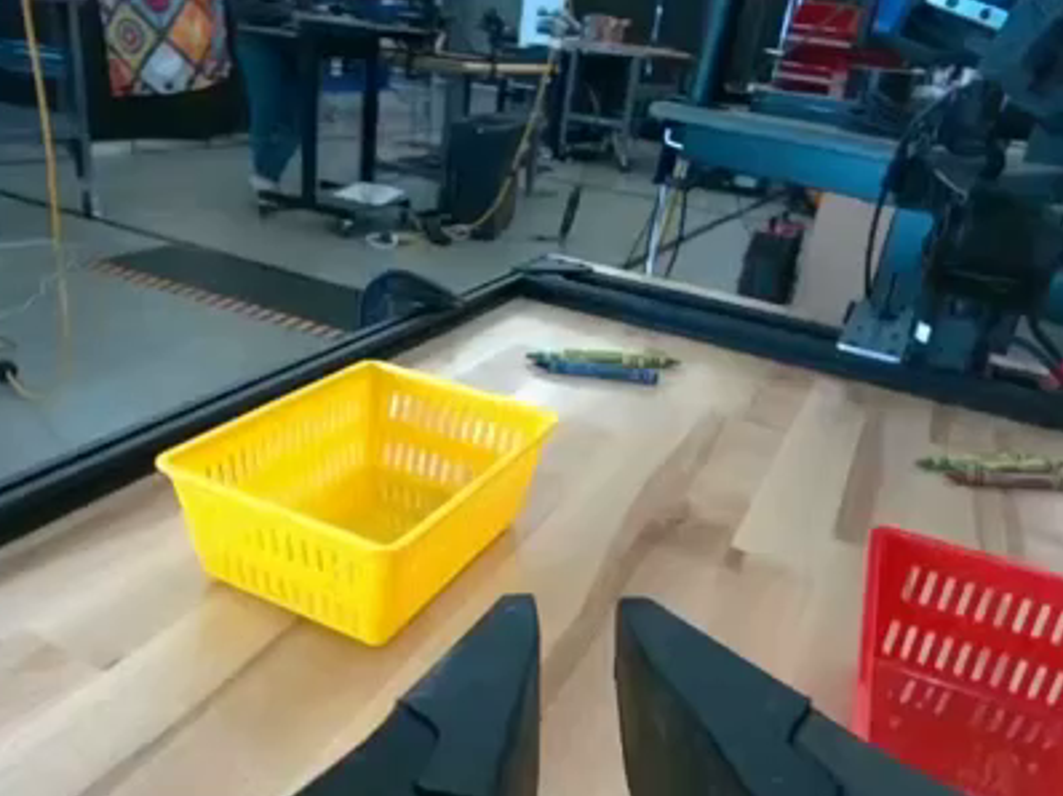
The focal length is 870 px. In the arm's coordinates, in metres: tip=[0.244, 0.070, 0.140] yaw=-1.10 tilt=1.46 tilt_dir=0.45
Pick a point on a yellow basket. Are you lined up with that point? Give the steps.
Yellow basket: at (353, 487)
Going straight down, the gripper lands: below the picture
Offset right in the picture ≈ -0.069 m
Offset up in the picture ≈ 0.306 m
Picture right, in the arm's axes = (cos(yaw), sin(yaw)) = (cos(-1.10), sin(-1.10)) = (0.454, -0.891)
Picture up, in the arm's axes = (-sin(yaw), cos(yaw)) = (0.891, 0.454)
Move = offset right × picture right + offset up × picture up = -0.069 × (0.454, -0.891) + 0.306 × (0.891, 0.454) = (0.241, 0.200) m
New position = tip + move = (0.244, 0.070) + (0.241, 0.200) = (0.485, 0.270) m
Distance to move = √(0.241² + 0.200²) = 0.313 m
Lined up (within 0.02 m)? 0.313 ≥ 0.02, so no
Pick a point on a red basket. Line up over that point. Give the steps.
Red basket: at (1042, 698)
Going straight down, the gripper lands: below the picture
Offset right in the picture ≈ 0.223 m
Offset up in the picture ≈ 0.178 m
Picture right, in the arm's axes = (cos(yaw), sin(yaw)) = (cos(-1.10), sin(-1.10)) = (0.454, -0.891)
Picture up, in the arm's axes = (-sin(yaw), cos(yaw)) = (0.891, 0.454)
Move = offset right × picture right + offset up × picture up = 0.223 × (0.454, -0.891) + 0.178 × (0.891, 0.454) = (0.260, -0.118) m
New position = tip + move = (0.244, 0.070) + (0.260, -0.118) = (0.504, -0.048) m
Distance to move = √(0.260² + (-0.118)²) = 0.286 m
Lined up already (within 0.02 m)? 0.286 ≥ 0.02, so no
